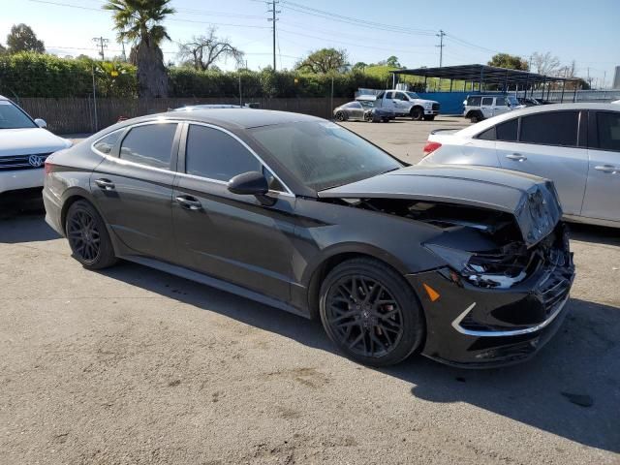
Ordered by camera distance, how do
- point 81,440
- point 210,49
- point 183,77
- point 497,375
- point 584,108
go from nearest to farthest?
point 81,440 → point 497,375 → point 584,108 → point 183,77 → point 210,49

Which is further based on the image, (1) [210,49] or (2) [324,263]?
(1) [210,49]

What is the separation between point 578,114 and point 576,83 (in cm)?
6946

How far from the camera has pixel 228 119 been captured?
4.27 meters

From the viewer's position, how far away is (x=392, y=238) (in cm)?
314

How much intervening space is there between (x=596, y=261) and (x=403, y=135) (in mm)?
19035

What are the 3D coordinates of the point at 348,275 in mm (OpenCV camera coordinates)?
(245, 276, 3342)

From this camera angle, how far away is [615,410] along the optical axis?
2943 mm

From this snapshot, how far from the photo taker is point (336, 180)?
387 cm

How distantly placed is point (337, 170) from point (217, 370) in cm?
174

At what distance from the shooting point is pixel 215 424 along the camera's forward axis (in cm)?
285

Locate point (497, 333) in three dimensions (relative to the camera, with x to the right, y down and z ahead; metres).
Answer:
(1.07, 0.58, 2.98)

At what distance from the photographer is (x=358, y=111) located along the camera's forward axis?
3575 centimetres

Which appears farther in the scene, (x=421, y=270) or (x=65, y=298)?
(x=65, y=298)

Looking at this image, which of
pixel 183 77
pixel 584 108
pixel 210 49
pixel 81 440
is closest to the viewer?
pixel 81 440

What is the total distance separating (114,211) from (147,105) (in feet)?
81.7

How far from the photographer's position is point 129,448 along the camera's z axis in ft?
8.76

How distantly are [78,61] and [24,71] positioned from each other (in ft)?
9.26

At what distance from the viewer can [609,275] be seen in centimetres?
501

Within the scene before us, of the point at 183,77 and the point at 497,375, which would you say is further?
the point at 183,77

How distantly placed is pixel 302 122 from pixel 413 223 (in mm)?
1768

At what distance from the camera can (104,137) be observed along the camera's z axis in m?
5.12

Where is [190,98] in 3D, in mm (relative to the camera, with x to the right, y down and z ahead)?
(-7537, -8452, 32875)
